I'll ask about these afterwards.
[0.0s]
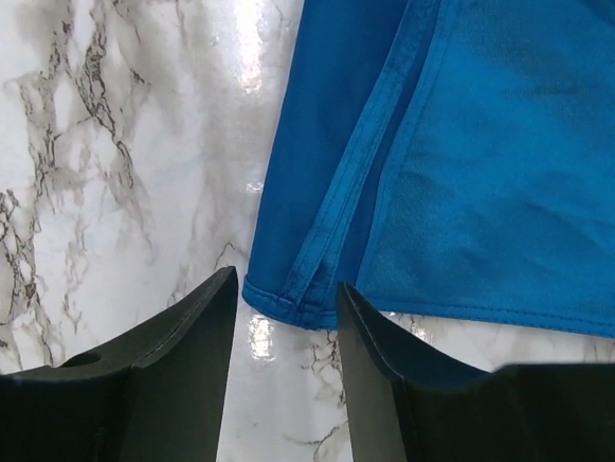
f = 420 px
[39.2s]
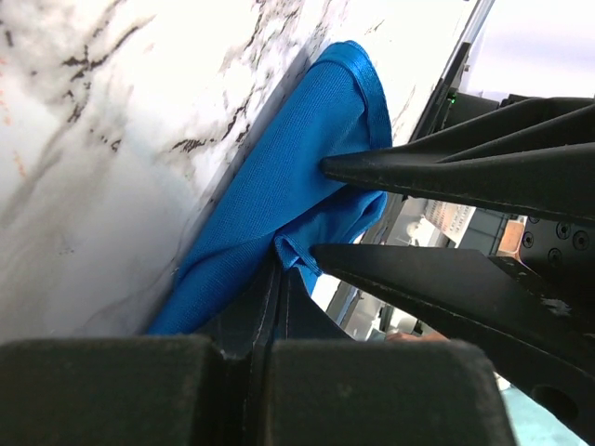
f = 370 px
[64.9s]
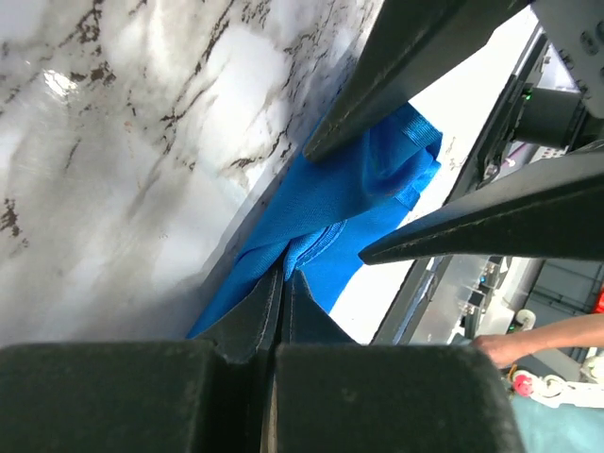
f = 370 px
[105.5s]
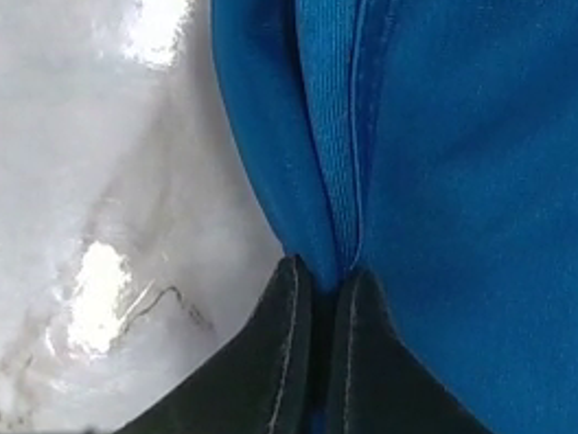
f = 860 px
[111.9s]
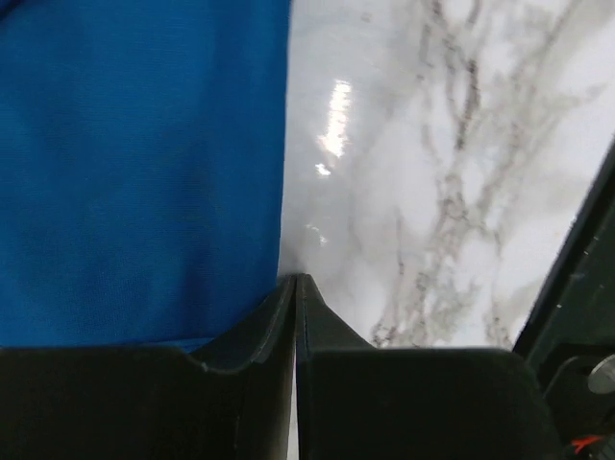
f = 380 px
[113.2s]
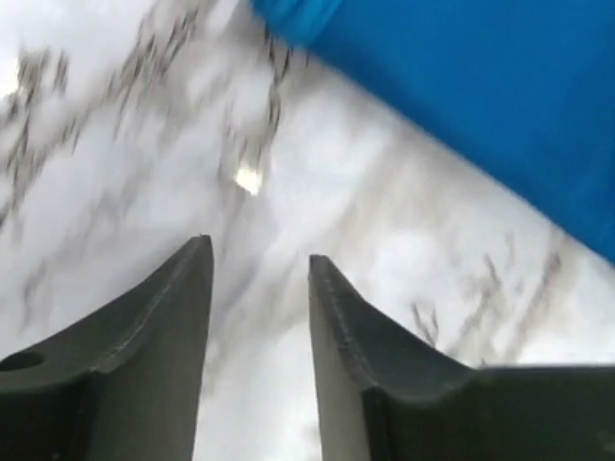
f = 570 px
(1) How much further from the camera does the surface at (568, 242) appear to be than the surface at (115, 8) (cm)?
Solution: 8.0 centimetres
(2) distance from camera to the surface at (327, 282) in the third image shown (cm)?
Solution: 17.8 centimetres
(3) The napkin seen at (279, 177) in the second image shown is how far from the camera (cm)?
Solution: 10.6 centimetres
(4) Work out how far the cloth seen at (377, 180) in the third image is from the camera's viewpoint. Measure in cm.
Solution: 14.6 centimetres
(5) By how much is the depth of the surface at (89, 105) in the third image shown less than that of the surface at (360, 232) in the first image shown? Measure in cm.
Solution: 11.0 centimetres
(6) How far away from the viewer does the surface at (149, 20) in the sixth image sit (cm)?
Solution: 13.9 centimetres
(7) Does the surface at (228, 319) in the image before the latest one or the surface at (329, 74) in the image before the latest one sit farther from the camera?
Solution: the surface at (228, 319) in the image before the latest one
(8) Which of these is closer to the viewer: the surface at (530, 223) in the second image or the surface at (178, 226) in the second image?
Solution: the surface at (178, 226) in the second image
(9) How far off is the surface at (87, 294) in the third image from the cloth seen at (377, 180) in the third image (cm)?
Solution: 10.6 centimetres
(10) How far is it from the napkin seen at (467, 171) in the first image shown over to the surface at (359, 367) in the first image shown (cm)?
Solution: 12.7 centimetres
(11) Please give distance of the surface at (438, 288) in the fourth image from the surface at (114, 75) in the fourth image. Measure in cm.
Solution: 6.6 centimetres
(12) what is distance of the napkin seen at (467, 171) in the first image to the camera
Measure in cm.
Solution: 18.4 centimetres
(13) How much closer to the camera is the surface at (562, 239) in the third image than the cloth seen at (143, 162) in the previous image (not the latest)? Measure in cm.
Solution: 4.7 centimetres
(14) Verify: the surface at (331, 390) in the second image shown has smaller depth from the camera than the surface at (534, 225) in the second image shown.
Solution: yep
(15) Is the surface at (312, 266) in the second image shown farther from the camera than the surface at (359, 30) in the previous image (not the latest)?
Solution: yep
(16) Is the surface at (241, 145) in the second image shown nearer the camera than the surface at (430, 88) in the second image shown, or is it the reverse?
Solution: the surface at (241, 145) in the second image shown
